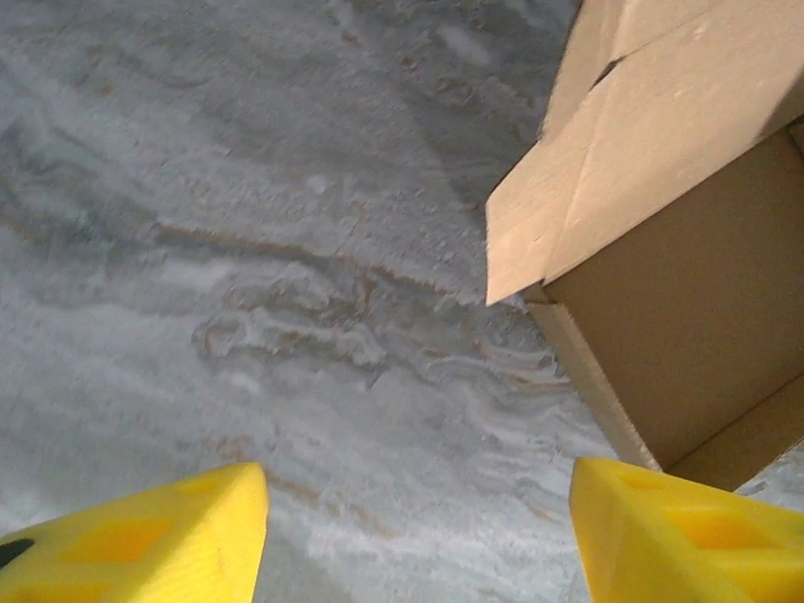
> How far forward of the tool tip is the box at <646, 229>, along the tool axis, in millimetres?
About 215 millimetres.
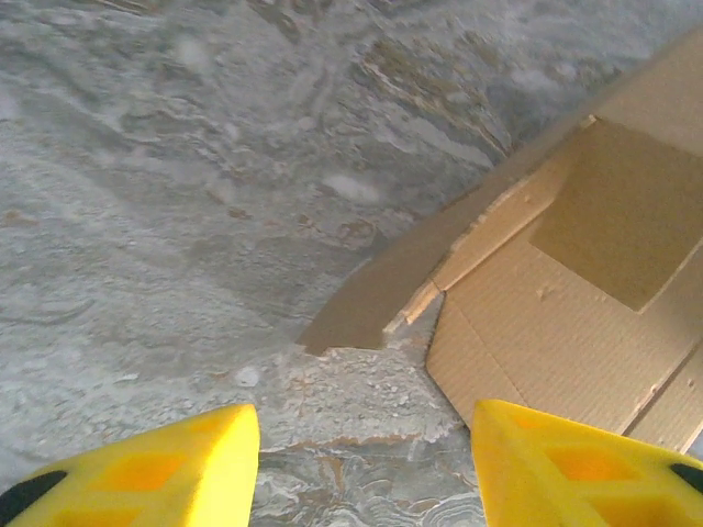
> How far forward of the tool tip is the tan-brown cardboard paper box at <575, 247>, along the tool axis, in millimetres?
About 49 millimetres.
